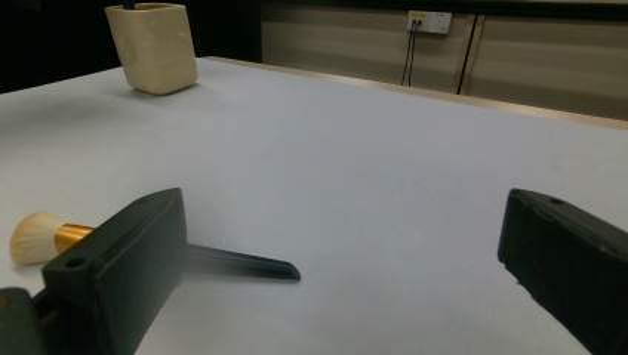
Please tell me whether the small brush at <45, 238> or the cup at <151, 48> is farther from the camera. The cup is deeper.
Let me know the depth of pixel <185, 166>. 0.288m from the camera.
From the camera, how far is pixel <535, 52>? Looks like 1.269m.
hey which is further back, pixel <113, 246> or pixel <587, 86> I'd go with pixel <587, 86>.
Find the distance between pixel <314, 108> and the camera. It's roughly 0.404m from the lens.
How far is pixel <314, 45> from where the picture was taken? Looks like 1.658m.
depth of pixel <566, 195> Around 0.247m.
